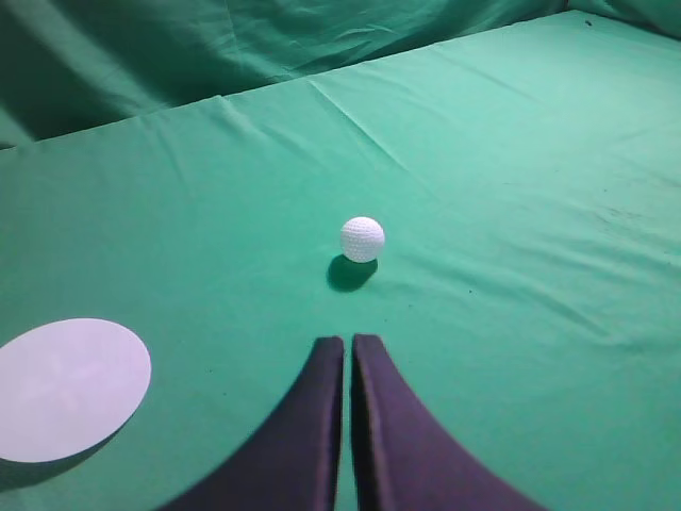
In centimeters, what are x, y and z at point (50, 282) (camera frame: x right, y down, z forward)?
(-25.7, 4.0, 46.8)

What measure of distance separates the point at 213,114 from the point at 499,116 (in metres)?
0.374

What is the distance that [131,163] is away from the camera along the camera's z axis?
617 mm

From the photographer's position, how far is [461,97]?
0.711 meters

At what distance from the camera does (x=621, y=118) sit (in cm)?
64.6

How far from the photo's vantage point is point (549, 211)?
51.2cm

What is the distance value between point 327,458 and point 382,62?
806 millimetres

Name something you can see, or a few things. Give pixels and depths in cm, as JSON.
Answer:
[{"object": "ball", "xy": [362, 237], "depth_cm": 44.1}, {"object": "plate", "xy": [69, 386], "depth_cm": 37.3}, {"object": "table", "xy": [511, 160], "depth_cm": 58.5}]

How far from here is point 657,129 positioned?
0.623 m

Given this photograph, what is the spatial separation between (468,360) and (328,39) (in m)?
0.598

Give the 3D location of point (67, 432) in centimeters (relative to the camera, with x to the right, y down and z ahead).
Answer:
(-17.9, 12.8, 34.7)

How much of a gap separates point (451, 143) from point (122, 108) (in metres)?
0.443

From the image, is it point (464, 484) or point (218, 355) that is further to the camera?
point (218, 355)

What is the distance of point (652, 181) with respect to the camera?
1.779ft

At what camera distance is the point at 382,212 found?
0.523 meters

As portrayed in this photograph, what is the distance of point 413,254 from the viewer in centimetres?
47.2

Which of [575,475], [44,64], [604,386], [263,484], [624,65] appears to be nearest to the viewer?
[263,484]

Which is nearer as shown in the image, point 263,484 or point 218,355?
point 263,484
